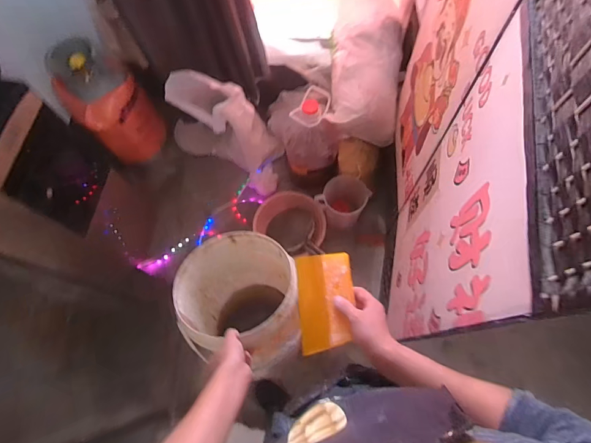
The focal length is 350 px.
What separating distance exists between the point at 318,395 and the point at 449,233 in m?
0.408

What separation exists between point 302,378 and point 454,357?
69.4 centimetres

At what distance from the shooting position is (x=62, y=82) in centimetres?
145.7

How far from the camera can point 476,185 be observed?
0.620 metres

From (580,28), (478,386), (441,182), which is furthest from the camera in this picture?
(441,182)

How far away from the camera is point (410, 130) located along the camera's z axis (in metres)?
1.276

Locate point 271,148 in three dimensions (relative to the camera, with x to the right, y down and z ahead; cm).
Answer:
(-13.2, -40.3, 193.3)

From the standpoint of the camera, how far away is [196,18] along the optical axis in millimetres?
1314

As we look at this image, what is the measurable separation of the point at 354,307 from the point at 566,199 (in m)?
0.368

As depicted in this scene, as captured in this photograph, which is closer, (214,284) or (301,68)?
(214,284)

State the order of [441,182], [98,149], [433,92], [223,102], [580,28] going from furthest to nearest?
[98,149] > [223,102] > [433,92] > [441,182] > [580,28]

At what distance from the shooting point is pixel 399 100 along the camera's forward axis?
58.32 inches

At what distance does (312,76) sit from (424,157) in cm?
80.3

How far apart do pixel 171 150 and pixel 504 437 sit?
1.842 meters

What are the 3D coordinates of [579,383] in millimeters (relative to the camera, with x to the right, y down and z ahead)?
(1129, 645, 1398)

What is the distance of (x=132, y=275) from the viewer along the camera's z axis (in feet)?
5.454

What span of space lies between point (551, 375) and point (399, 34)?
5.119 ft

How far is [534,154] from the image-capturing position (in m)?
0.446

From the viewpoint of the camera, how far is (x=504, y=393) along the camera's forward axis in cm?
48.6

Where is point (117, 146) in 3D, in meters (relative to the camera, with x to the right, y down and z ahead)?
(-0.828, -0.352, 1.630)

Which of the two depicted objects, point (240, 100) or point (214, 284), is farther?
point (240, 100)

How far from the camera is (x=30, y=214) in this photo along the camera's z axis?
30.88 inches

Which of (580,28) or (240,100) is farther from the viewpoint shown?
(240,100)
